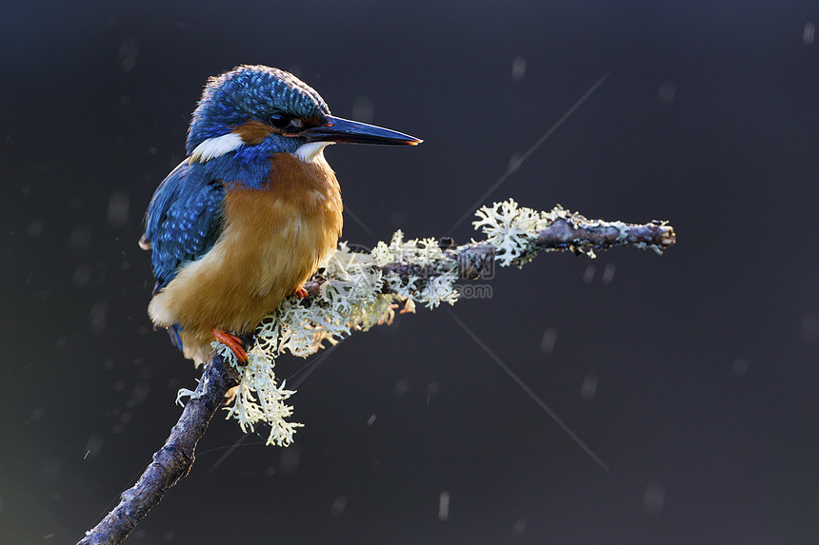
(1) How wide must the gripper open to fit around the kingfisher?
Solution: Best guess: 6.6 centimeters.
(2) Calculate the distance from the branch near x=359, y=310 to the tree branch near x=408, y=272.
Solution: About 2.5 centimeters.
